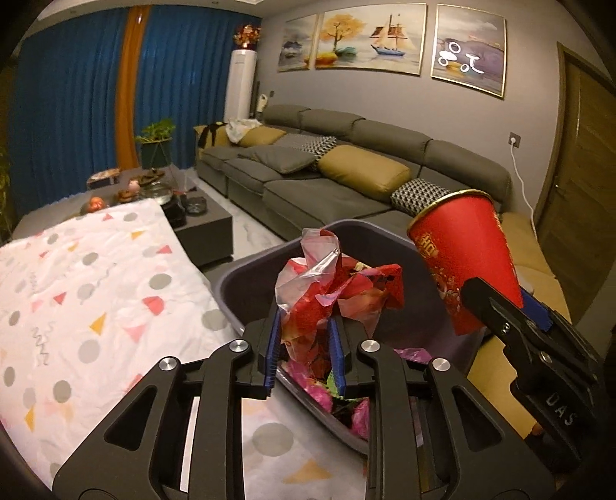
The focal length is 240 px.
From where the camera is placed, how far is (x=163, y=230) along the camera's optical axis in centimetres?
34.5

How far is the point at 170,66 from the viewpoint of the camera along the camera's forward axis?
1878mm

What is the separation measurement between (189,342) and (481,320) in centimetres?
23.1

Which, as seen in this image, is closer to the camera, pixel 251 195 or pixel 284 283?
pixel 284 283

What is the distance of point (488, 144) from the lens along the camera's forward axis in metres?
1.135

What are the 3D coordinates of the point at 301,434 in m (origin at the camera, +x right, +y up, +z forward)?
(-0.003, -0.144, 0.136)

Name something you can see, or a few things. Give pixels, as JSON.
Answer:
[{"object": "spotted cloth", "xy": [96, 277]}]

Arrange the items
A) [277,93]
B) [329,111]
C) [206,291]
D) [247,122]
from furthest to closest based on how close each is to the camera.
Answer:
[277,93] > [247,122] > [329,111] > [206,291]

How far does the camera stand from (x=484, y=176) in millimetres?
1100

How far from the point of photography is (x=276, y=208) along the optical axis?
4.513 feet

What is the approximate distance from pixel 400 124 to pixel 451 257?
74.18 inches

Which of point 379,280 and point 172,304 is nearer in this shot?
point 379,280

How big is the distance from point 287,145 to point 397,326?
1.868 m

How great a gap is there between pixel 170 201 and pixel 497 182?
1727 millimetres

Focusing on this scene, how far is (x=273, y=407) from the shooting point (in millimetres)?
154

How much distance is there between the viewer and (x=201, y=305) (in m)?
0.234

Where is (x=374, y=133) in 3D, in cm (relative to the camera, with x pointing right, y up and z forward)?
(51.8, 84.7, 158.1)

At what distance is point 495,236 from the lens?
104 mm
